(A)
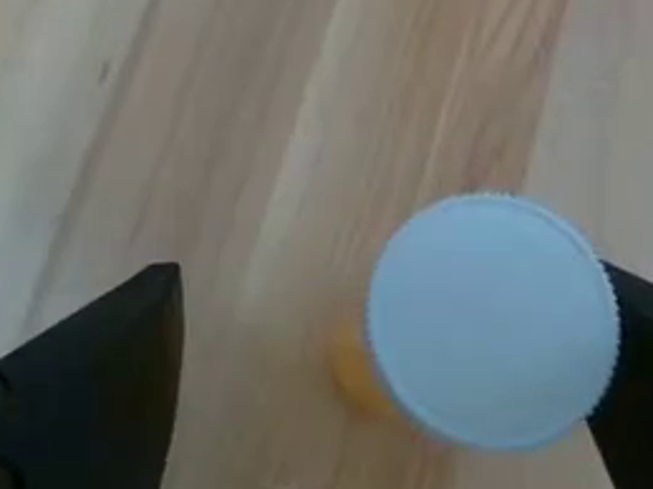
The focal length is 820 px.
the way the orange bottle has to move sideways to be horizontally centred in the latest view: left.
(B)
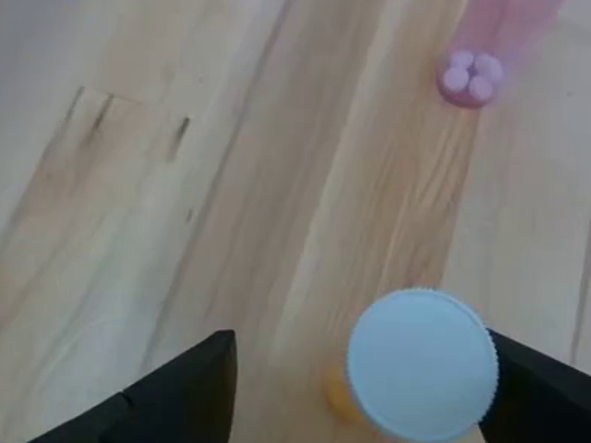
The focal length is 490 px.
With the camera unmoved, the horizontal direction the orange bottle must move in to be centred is left.
